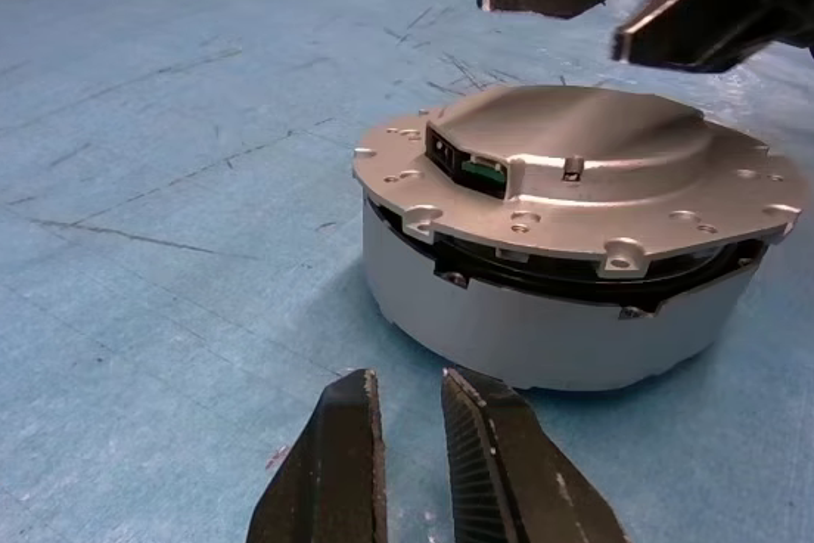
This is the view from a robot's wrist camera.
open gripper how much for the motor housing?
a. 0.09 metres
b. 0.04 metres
a. 0.09 metres
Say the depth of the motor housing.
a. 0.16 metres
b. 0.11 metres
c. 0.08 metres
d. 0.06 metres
b. 0.11 metres
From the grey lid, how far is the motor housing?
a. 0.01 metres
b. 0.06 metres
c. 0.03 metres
c. 0.03 metres
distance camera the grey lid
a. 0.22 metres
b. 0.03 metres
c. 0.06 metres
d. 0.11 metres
d. 0.11 metres
